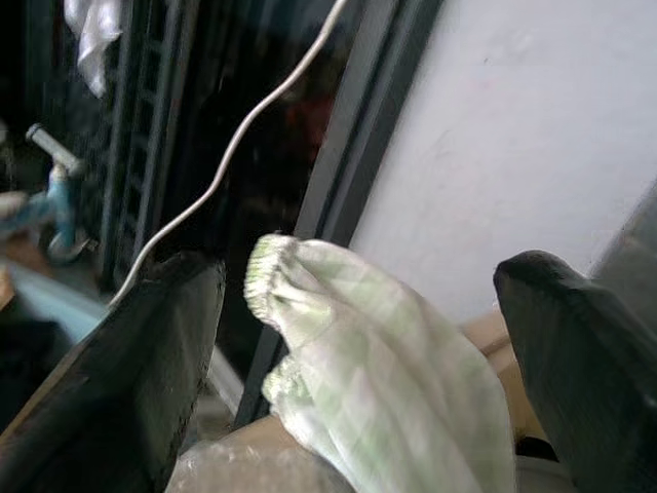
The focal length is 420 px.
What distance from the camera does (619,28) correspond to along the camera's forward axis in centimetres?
41.5

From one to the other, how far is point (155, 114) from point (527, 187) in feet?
3.20

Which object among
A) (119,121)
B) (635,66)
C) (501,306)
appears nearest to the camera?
(501,306)

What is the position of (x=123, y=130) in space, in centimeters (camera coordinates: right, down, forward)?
(-61.3, -32.0, 123.4)

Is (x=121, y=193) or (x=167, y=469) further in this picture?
(x=121, y=193)

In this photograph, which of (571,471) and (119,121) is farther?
(119,121)

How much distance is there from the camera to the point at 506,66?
1.649ft

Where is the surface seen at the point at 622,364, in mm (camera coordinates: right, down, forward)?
(44, 19, 62)

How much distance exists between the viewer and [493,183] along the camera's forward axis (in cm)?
53.1

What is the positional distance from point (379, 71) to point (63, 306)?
0.49 metres

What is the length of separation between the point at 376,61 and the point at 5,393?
0.56 m

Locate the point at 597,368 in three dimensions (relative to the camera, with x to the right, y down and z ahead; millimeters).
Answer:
(43, 21, 67)

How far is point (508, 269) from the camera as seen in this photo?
97 millimetres

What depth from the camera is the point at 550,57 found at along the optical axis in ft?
1.53

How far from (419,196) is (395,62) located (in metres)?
0.19

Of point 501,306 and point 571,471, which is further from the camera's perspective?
point 501,306

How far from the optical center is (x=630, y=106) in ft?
1.37

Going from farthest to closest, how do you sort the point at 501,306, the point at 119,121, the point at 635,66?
the point at 119,121 > the point at 635,66 > the point at 501,306

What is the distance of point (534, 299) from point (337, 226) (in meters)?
0.58

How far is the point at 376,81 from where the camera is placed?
0.58 metres

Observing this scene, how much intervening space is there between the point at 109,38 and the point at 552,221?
4.285 feet

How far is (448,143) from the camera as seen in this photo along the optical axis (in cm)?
57.2

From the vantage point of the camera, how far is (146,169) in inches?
46.36
